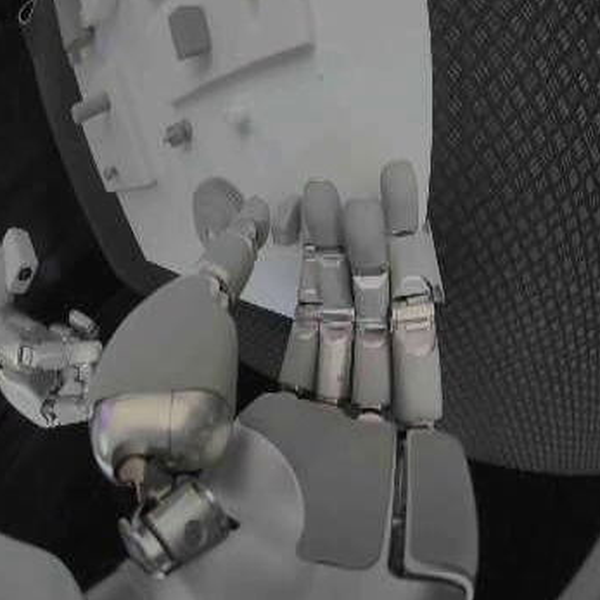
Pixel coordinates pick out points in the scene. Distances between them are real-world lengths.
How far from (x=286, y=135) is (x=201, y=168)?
0.270 feet

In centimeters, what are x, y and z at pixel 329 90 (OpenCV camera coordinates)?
(1.7, -8.0, 9.6)

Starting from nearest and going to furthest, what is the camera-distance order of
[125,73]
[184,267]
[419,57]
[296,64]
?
[419,57]
[296,64]
[125,73]
[184,267]

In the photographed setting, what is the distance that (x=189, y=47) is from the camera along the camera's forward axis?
81 mm

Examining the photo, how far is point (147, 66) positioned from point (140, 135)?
6.0 centimetres

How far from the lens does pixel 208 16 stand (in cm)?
8.2

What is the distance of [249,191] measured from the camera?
0.153m

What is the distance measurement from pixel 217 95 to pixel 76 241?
3.871 ft

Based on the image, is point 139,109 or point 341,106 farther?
point 139,109

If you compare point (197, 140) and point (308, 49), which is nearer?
point (308, 49)

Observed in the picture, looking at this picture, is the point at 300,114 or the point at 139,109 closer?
the point at 300,114

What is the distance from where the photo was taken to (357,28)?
73 millimetres

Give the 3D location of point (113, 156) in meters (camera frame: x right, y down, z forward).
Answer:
(-0.212, -0.127, 0.192)

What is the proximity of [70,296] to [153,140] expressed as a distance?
1.488 metres

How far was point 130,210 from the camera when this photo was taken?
27.4 centimetres

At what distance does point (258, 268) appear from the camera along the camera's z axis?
0.202 meters

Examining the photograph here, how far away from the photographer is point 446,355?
166 mm

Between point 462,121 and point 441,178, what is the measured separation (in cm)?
2.5

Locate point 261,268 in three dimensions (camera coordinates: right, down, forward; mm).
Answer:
(-33, -21, 200)

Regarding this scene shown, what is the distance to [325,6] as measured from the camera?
0.233 feet

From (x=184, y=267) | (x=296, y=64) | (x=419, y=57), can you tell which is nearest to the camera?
(x=419, y=57)

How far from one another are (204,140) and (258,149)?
47 millimetres

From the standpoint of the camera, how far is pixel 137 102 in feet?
0.467
